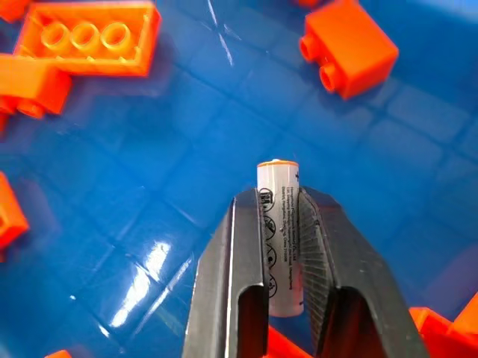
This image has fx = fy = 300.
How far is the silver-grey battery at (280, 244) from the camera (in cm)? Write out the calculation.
True span ≈ 5.0 cm
Edge pixels: (277, 159), (283, 316)
Span in pixels = √((283 − 277)² + (316 − 159)²) = 157 px
Distance = focal length × true span ÷ span in pixels = 300 × 5.0 ÷ 157 = 9.6 cm
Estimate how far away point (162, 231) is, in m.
0.123
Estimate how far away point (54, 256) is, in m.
0.128
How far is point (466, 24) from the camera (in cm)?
11.9
